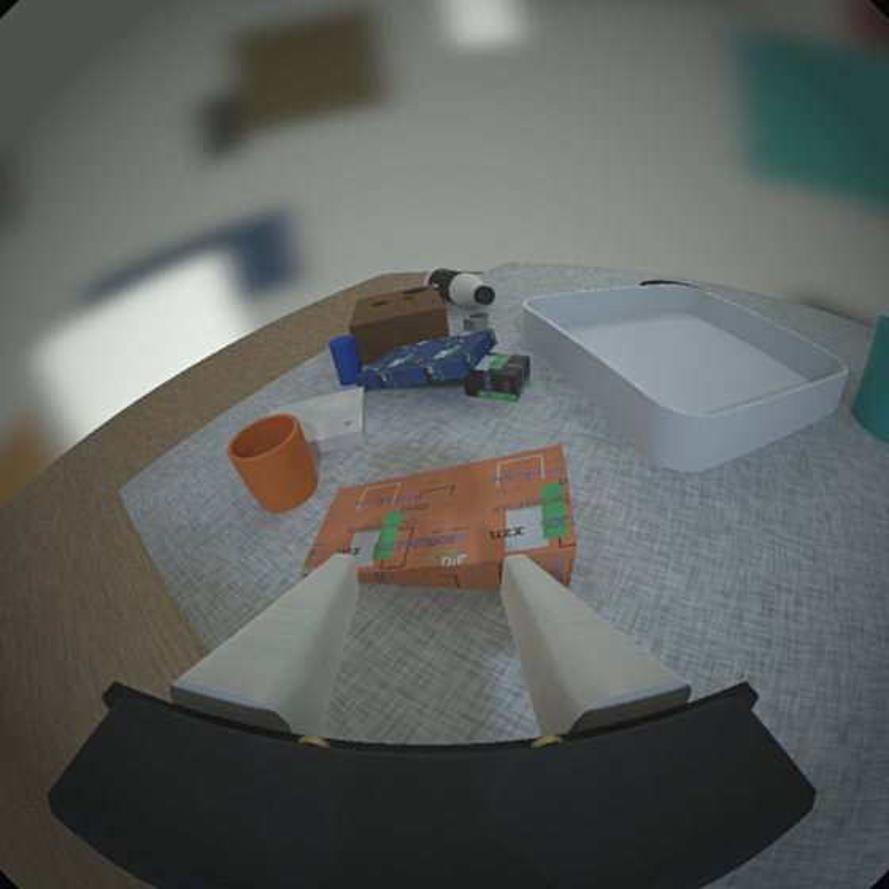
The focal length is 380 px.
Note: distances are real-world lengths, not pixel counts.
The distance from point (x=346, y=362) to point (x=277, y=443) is 14.5 centimetres.
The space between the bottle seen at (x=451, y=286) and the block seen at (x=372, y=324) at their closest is 3.5 centimetres.
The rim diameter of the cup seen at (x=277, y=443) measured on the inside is 5.0 centimetres.
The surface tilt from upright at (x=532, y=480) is 77 degrees.
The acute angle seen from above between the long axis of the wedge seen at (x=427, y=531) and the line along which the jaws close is 9 degrees.
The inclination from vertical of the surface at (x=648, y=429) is 0 degrees.
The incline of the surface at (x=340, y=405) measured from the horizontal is 0 degrees.
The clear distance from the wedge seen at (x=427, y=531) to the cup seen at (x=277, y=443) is 1.9 centimetres.
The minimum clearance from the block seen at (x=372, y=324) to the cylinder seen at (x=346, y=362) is 2.1 centimetres.
